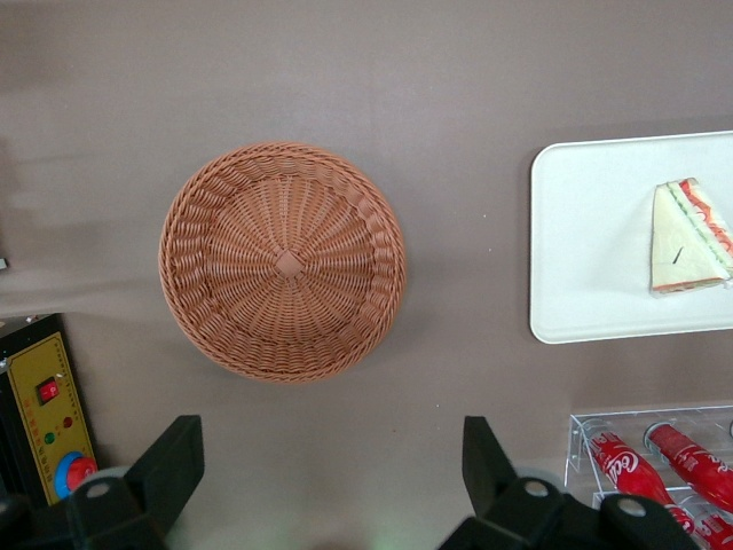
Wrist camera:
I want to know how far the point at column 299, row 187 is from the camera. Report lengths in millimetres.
550
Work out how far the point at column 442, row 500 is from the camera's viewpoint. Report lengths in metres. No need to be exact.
0.67
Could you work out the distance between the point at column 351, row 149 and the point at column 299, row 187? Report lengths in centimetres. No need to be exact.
8
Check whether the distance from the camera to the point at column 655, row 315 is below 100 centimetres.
Yes.
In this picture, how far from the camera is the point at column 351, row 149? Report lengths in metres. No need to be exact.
0.55
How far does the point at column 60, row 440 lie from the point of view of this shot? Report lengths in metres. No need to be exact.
0.56
